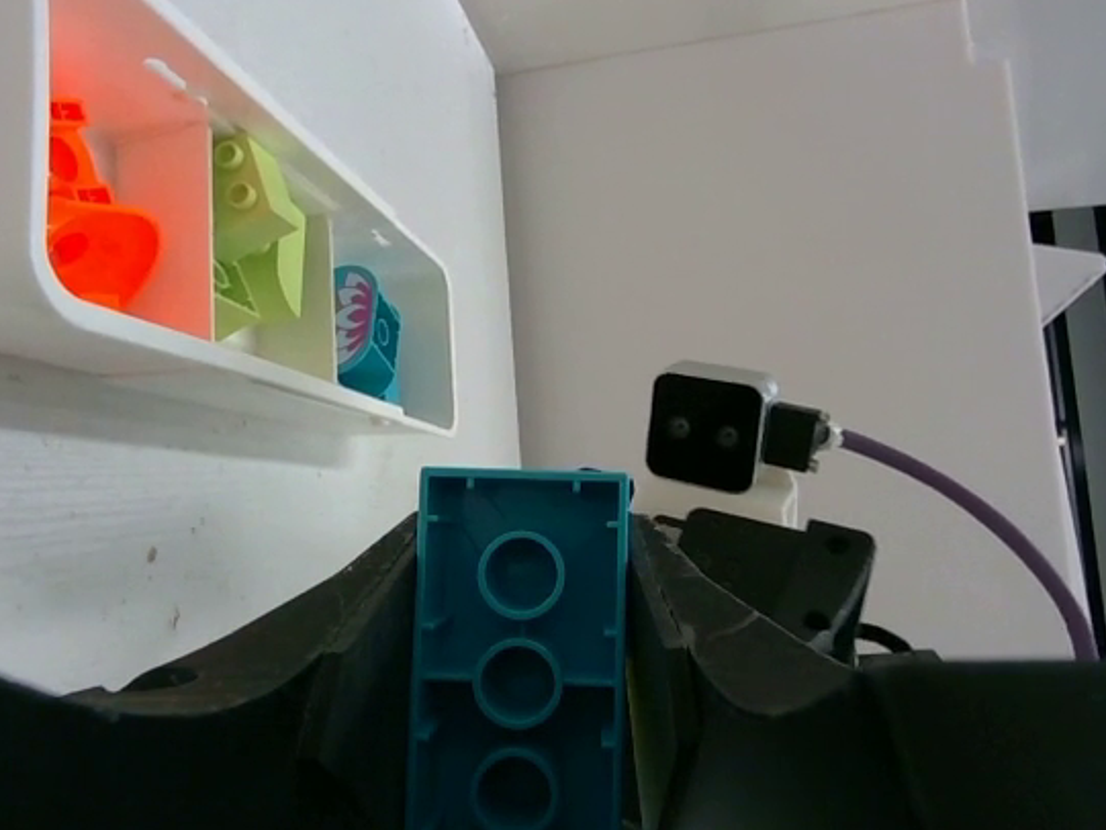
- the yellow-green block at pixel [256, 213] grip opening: 2.5 centimeters
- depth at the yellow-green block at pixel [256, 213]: 26.8 centimeters
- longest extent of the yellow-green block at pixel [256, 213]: 3.6 centimeters
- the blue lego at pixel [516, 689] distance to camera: 11.7 centimeters
